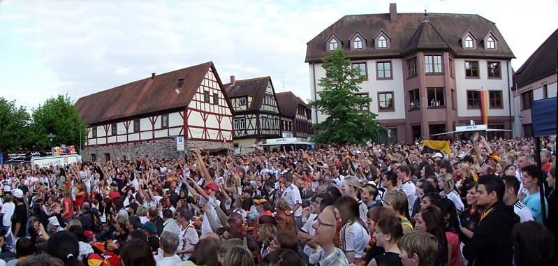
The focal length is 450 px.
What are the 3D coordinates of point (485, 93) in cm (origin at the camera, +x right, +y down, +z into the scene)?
(1905, -362, 4178)

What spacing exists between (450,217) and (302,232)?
6.21ft

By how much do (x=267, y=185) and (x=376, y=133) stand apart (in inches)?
951

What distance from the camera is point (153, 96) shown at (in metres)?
43.6

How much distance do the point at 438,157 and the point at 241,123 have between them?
4112cm

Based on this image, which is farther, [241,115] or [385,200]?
[241,115]

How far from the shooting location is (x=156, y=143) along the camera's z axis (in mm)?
40781

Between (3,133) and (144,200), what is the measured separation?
133ft

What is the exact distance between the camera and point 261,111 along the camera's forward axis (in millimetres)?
52344

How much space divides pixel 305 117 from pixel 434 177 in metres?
57.3

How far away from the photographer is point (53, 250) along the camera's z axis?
16.2 ft

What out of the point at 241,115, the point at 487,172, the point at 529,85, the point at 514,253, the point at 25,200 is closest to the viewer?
the point at 514,253

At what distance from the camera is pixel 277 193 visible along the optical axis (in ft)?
36.0

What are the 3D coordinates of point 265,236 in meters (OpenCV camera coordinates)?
(-0.17, 1.27, 5.57)

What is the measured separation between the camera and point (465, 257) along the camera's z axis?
452 centimetres

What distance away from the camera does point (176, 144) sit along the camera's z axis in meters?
38.9

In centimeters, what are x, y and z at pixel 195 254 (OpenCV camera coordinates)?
(-87, 127, 472)

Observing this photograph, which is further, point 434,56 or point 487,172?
point 434,56

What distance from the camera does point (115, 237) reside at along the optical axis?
8594 mm

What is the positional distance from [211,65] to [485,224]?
39980mm

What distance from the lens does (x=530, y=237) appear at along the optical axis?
3707 mm

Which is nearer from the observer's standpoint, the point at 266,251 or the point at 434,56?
the point at 266,251

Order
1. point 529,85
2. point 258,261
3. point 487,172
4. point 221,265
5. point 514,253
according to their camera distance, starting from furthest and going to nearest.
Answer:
point 529,85 → point 487,172 → point 258,261 → point 221,265 → point 514,253
